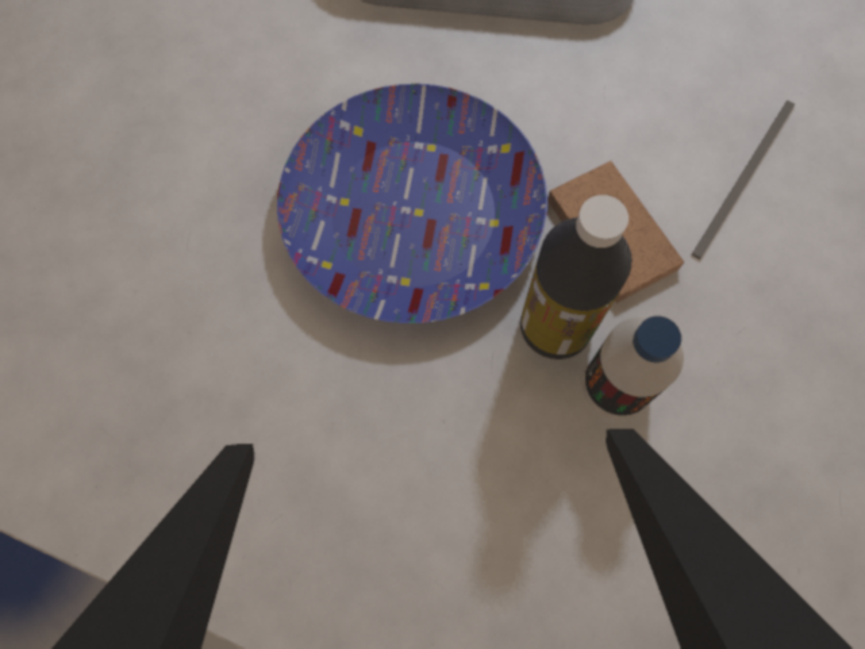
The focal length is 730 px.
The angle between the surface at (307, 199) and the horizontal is 32°.
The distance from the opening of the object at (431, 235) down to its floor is 29 mm.
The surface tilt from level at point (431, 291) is 28°.
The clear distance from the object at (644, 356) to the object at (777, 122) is 116 mm.
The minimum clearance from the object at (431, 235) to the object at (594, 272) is 16 mm.
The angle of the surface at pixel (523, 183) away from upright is 56°.
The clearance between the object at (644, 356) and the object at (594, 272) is 12 mm.
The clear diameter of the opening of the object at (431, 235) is 237 mm.
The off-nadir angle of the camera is 19°.
